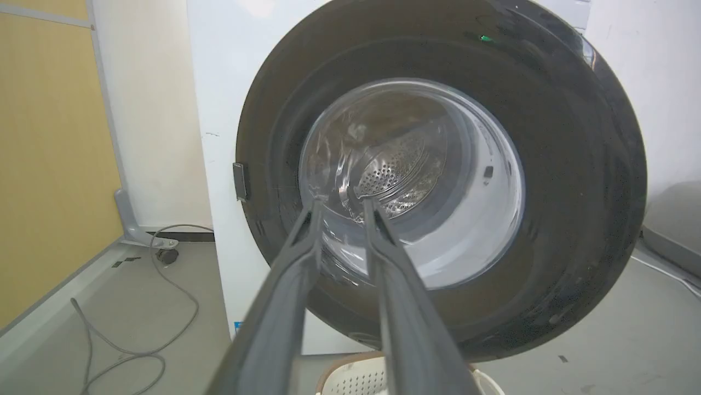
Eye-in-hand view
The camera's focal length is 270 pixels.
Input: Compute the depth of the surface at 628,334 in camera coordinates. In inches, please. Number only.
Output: 28.5
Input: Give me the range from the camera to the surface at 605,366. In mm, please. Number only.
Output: 640
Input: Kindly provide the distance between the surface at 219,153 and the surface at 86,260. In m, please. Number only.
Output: 0.771
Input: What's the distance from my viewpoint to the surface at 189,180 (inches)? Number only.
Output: 38.7
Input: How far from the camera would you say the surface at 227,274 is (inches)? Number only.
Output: 20.4
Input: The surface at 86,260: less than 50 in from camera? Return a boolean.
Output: True
